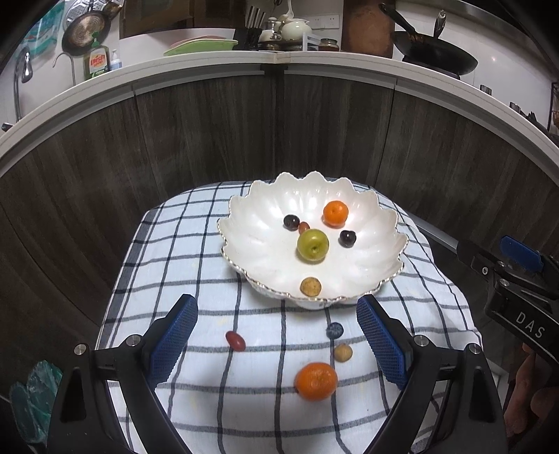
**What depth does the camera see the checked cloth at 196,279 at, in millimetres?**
~306 mm

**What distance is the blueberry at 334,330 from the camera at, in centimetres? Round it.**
~24 cm

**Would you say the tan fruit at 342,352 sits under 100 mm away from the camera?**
No

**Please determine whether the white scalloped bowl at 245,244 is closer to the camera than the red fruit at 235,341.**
No

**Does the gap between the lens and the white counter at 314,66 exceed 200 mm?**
Yes

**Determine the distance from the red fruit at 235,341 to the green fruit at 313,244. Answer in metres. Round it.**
~0.17 m

